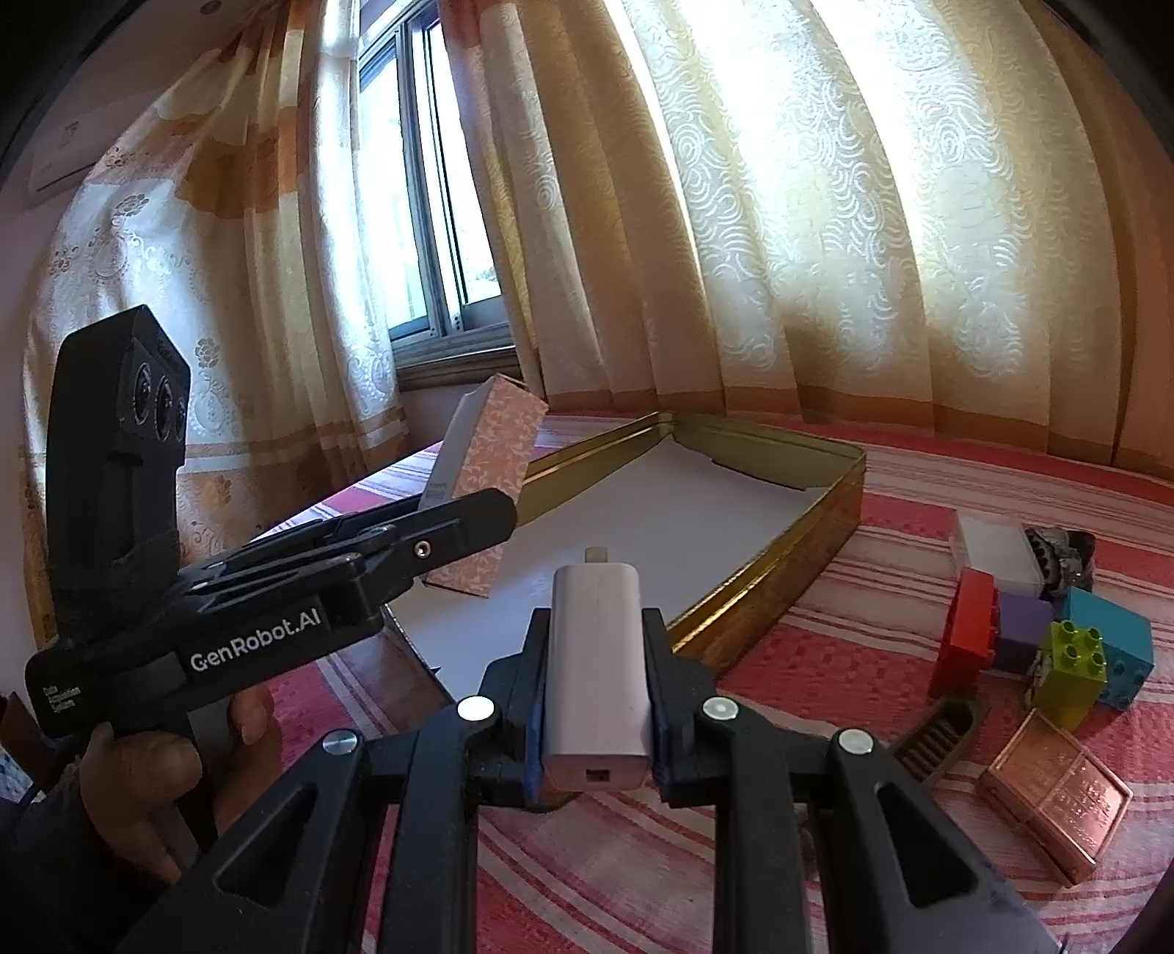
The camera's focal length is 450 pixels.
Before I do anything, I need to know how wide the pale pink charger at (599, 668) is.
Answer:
20 millimetres
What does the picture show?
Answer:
A gripper holds a small pale object over a table by a curtained window, with another hand-held gripper, a shallow tin and some small items nearby.
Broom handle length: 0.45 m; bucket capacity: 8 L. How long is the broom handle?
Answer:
0.45 m
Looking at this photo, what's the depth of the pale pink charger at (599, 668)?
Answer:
85 millimetres
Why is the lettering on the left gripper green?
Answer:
The lettering on the left gripper is white, not green.
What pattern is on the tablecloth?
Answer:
Stripes
